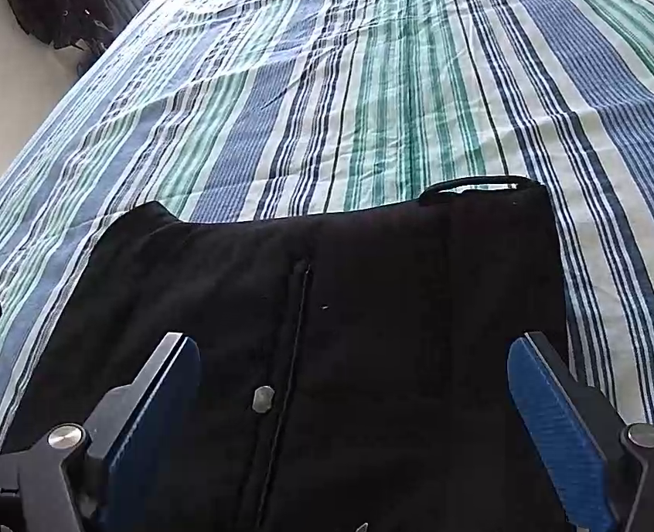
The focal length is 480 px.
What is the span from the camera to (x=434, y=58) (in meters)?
0.42

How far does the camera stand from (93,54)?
7.736 ft

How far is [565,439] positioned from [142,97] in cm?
77.8

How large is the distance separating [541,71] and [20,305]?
558mm

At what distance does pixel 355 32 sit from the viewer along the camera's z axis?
1.739 ft

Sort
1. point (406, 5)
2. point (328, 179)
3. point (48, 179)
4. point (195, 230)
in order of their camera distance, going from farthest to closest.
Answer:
1. point (48, 179)
2. point (406, 5)
3. point (328, 179)
4. point (195, 230)

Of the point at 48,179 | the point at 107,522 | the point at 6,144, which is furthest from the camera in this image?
the point at 6,144

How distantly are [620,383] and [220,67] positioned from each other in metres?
0.64

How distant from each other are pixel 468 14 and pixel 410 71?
0.449ft

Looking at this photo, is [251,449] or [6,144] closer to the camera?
[251,449]

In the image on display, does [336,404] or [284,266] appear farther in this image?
[284,266]

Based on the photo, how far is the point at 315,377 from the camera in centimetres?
19.3

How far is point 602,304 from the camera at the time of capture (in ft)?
0.66

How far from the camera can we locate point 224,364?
0.714ft

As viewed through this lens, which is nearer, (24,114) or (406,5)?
(406,5)

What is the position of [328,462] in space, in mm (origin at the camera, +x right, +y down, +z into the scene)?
(0, 76, 173)

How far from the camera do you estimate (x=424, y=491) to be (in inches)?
6.00

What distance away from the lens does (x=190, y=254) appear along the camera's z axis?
28.3cm

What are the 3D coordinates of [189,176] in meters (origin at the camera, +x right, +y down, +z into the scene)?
(-0.136, -0.085, 0.450)

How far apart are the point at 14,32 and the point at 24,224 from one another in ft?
7.32

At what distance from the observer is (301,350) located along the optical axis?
0.20 meters

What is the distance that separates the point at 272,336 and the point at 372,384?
53mm

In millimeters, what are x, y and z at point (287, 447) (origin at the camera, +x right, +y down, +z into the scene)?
(-16, 73, 183)
